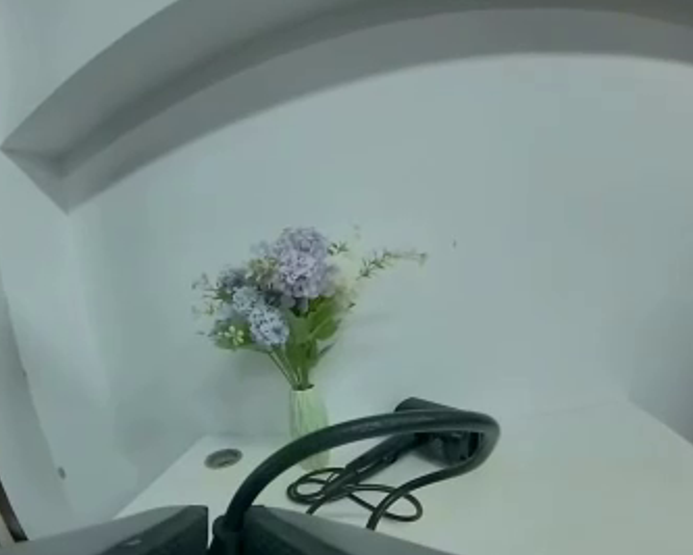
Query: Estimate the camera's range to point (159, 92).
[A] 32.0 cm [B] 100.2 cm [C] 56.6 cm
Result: C
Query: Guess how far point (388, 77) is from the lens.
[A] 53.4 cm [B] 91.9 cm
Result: A
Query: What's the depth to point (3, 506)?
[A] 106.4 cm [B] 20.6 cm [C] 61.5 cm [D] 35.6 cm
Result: C
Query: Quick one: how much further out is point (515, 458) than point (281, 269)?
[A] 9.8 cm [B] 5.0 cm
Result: A
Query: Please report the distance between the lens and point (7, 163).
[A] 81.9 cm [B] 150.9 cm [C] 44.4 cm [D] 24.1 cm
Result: C
